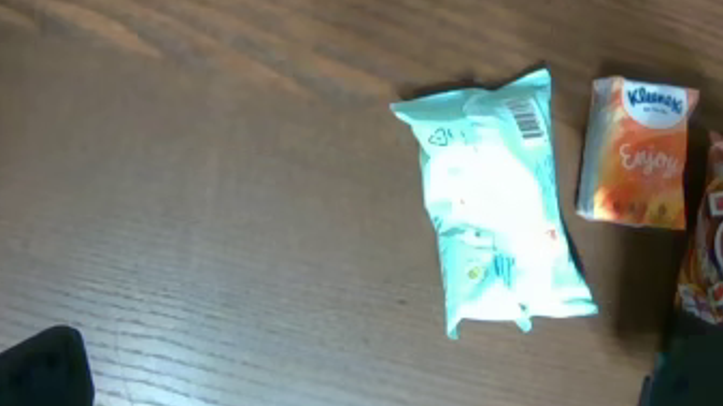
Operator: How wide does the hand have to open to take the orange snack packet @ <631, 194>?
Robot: 1.9 inches
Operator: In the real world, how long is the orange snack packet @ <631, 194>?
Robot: 2.8 inches
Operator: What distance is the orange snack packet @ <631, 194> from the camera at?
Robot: 13.7 inches
